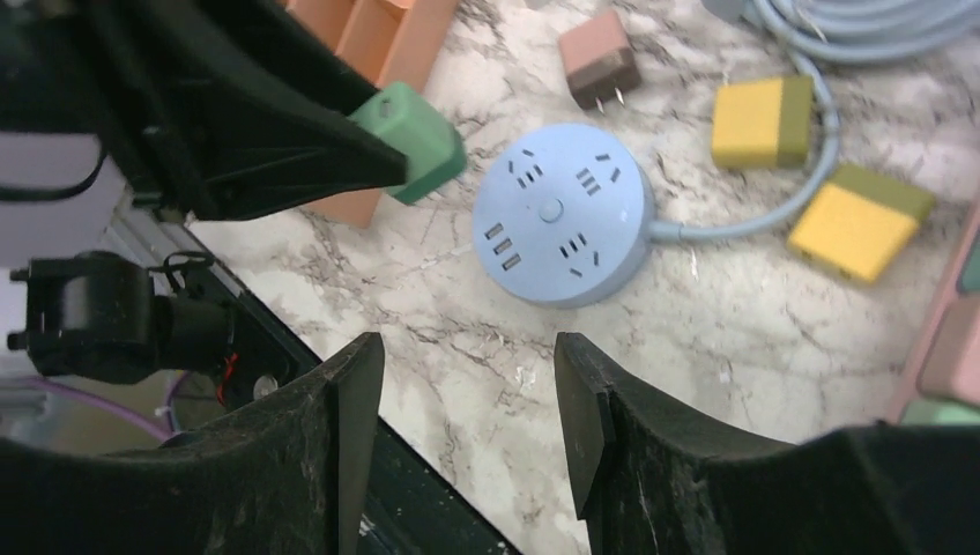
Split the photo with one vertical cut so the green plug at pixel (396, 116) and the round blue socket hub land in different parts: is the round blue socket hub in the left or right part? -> Right.
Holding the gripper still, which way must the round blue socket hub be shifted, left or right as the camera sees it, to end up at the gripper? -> Left.
